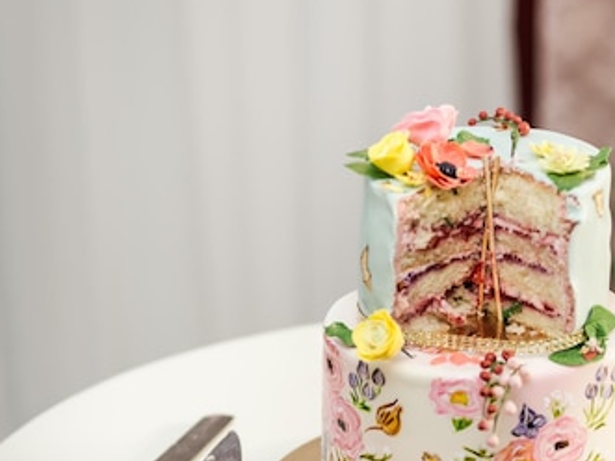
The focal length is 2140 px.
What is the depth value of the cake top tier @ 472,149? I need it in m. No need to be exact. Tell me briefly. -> The camera is 1.4 m from the cake top tier @ 472,149.
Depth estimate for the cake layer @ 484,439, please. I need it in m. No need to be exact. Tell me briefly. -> 1.3 m or so.
